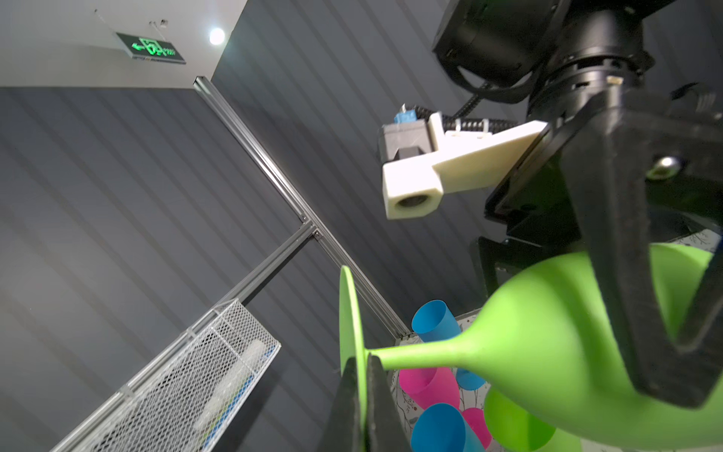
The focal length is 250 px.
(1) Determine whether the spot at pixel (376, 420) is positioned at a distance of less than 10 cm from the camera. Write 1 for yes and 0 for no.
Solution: 1
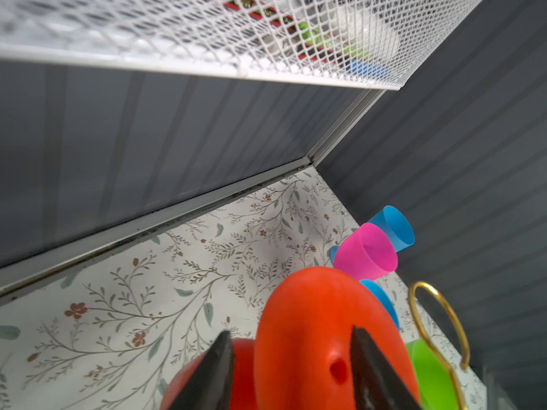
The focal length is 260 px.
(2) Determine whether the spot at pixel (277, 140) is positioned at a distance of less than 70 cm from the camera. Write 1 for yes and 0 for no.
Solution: 1
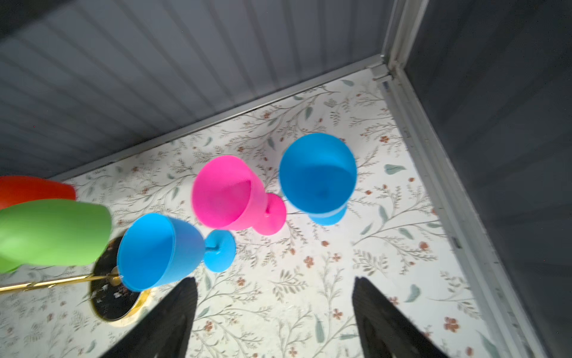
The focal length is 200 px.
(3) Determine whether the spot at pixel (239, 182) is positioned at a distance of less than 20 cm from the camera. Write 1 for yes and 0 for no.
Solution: 0
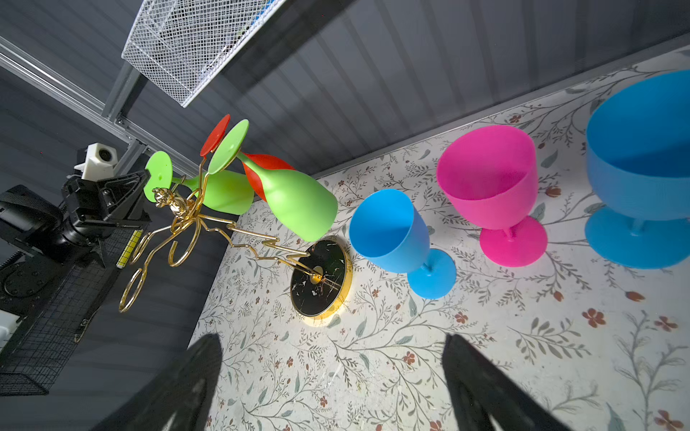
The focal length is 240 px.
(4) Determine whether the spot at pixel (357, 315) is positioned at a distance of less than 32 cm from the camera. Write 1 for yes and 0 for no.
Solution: 0
